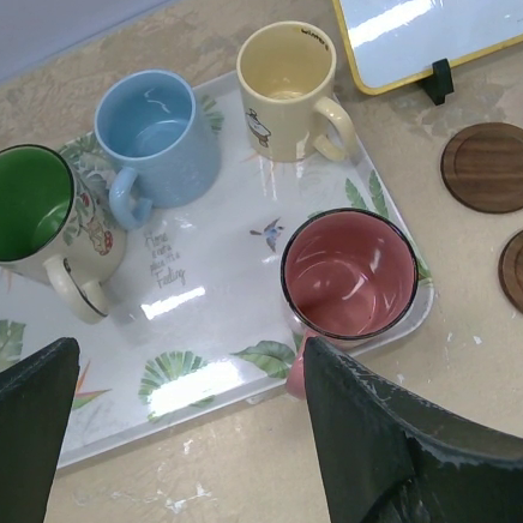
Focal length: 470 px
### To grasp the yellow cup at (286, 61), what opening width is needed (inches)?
2.9 inches

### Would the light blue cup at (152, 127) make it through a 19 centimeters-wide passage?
Yes

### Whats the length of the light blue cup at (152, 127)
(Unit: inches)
4.8 inches

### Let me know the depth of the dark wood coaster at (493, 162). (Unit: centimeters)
41.9 centimeters

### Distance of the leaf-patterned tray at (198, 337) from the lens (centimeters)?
42.4 centimeters

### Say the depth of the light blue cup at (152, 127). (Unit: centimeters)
47.2 centimeters

